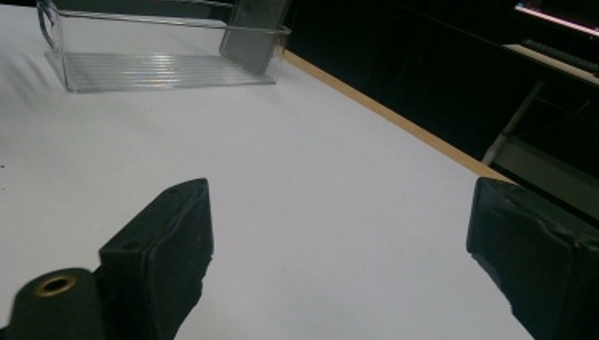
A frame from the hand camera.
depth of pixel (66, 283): 62 mm.
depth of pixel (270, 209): 270 mm.
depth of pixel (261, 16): 463 mm.
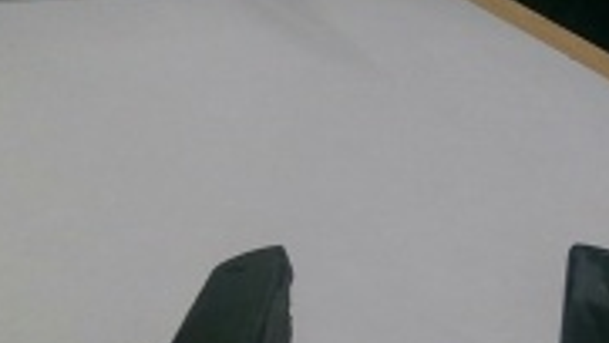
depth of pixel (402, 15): 441 mm.
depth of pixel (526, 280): 257 mm.
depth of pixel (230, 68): 345 mm.
